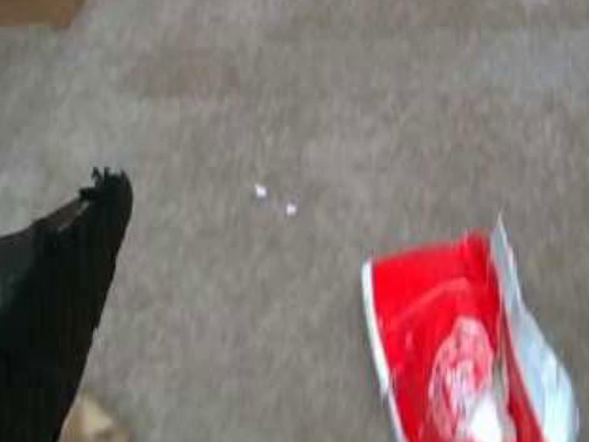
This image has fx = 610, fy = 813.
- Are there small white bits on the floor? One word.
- Yes
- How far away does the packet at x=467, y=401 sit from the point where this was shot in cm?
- Approx. 27.5 centimeters.
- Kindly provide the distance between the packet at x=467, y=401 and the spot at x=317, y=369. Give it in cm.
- Approx. 10.2 centimeters.
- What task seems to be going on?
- A gripper seems to be picking up litter from a carpeted floor.
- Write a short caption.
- A crumpled red and white packet lies on a grey-brown carpet near a dark gripper finger.
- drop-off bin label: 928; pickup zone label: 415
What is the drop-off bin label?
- The drop-off bin label is 928.
